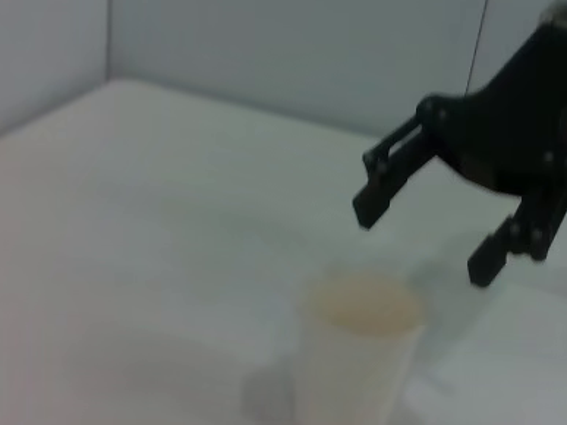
### distance from pixel (x=223, y=378) to pixel (x=8, y=308)?
A. 14.2 cm B. 8.1 cm
A. 14.2 cm

### Which of pixel (x=408, y=16) or pixel (x=345, y=346) is the shorter distance from the camera?
A. pixel (x=408, y=16) B. pixel (x=345, y=346)
B. pixel (x=345, y=346)

### Relative to the camera, is pixel (x=169, y=185) farther off than pixel (x=8, y=308)?
A. No B. Yes
B. Yes

